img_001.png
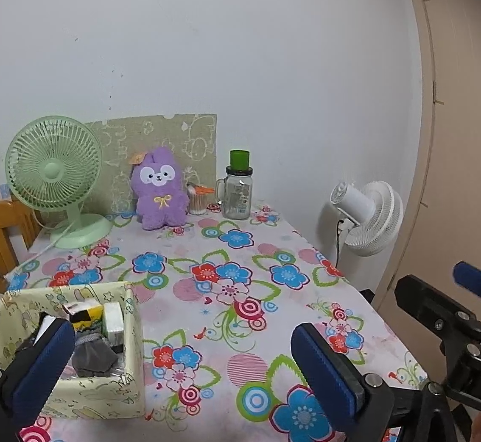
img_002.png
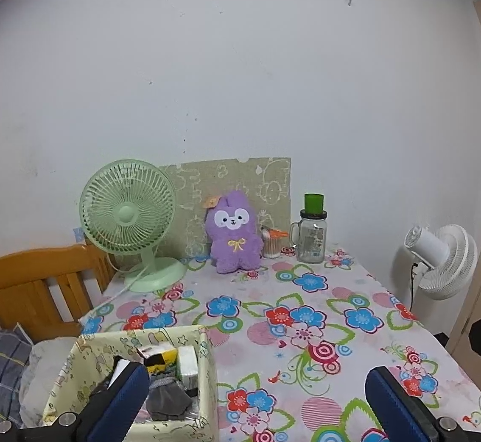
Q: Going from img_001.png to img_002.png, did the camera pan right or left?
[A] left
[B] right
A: A
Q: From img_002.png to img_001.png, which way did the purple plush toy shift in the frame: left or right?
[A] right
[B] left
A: B
